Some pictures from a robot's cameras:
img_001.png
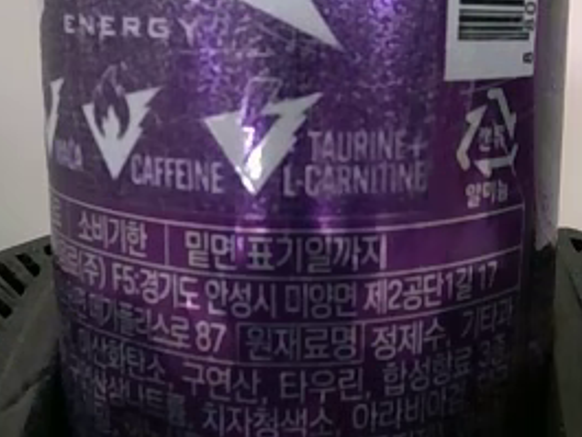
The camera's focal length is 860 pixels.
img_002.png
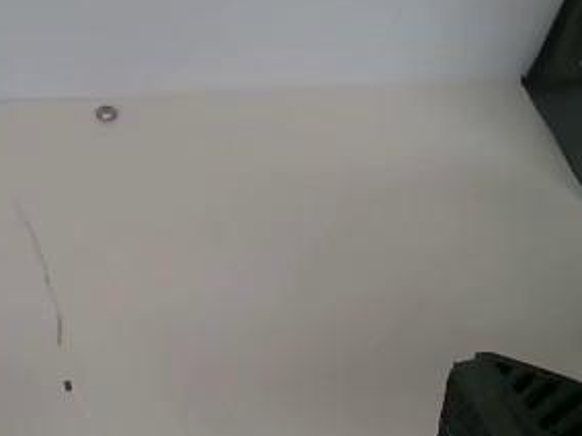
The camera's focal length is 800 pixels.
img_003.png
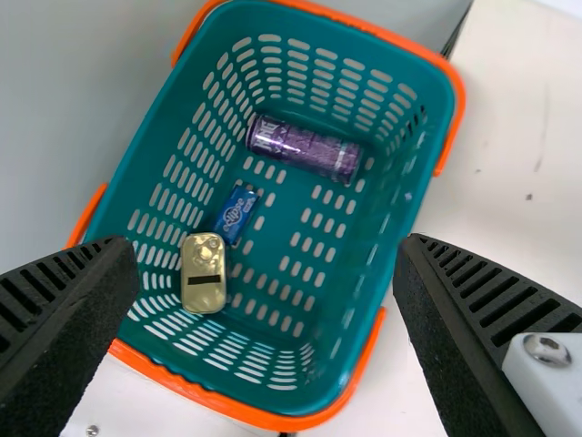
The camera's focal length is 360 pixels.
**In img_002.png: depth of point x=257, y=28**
54.2 cm.

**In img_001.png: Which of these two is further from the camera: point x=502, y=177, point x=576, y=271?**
Point x=576, y=271.

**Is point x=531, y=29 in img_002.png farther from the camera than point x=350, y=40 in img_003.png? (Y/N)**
Y.

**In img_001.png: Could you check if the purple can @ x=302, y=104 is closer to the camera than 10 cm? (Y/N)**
Y.

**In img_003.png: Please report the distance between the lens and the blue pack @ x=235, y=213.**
48.5 cm.

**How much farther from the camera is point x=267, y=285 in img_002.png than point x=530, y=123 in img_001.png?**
38.3 cm.

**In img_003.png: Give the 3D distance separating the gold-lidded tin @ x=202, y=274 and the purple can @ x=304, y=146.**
20.9 cm.

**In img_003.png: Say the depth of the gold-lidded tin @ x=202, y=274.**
44.5 cm.

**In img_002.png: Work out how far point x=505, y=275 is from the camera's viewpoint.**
50.6 cm.

